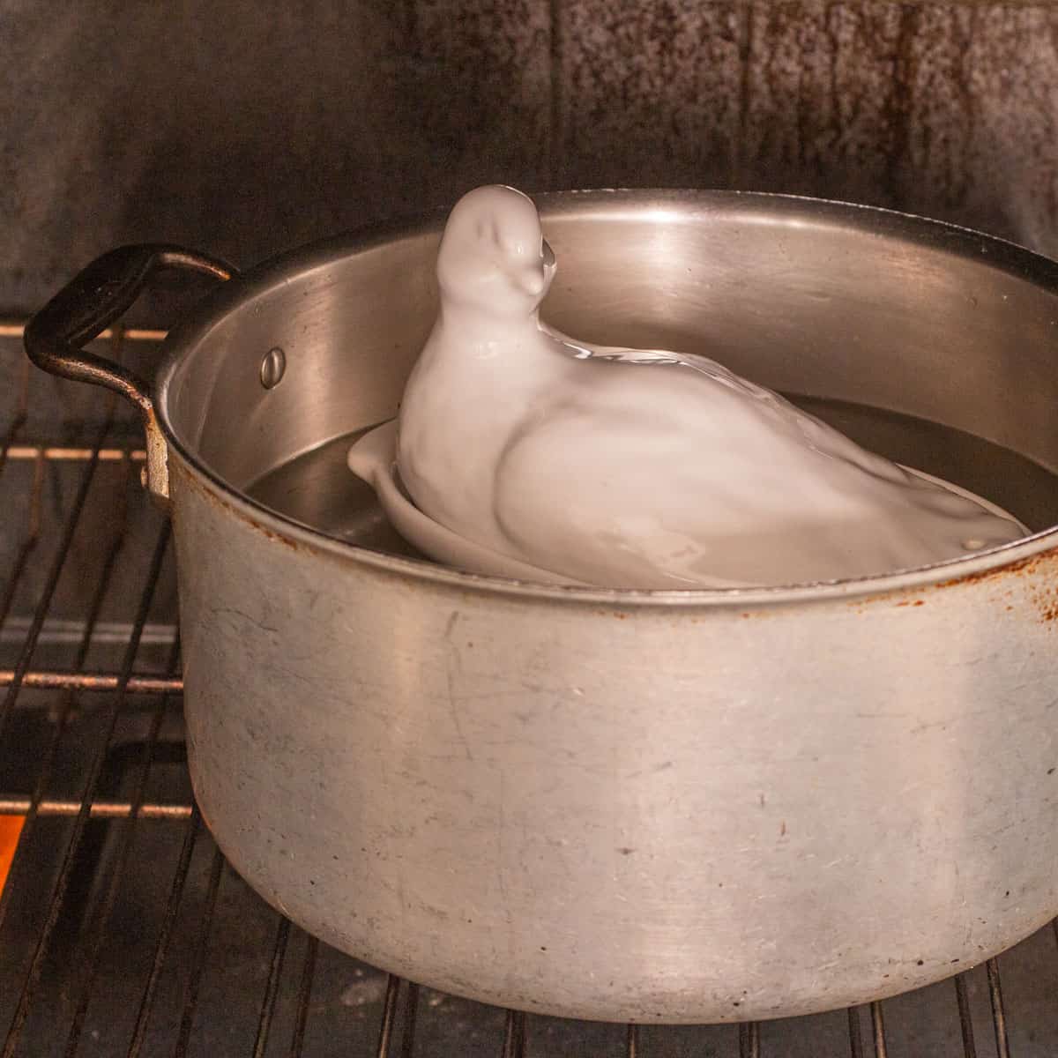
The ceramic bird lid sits six hundred ninety-eight millimetres from the camera.
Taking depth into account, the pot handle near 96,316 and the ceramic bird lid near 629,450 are one hundred seventy-six millimetres apart.
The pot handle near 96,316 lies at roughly seven hundred fifty-one millimetres from the camera.
